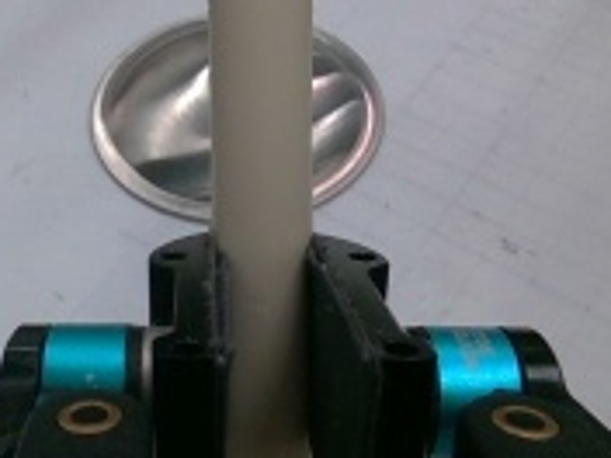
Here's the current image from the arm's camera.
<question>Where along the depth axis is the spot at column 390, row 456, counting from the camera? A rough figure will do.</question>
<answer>77 mm</answer>
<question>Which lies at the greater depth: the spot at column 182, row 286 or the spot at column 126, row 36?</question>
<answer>the spot at column 126, row 36</answer>
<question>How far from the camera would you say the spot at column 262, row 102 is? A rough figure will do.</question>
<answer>90 mm</answer>
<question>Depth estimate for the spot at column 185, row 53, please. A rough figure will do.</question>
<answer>405 mm</answer>
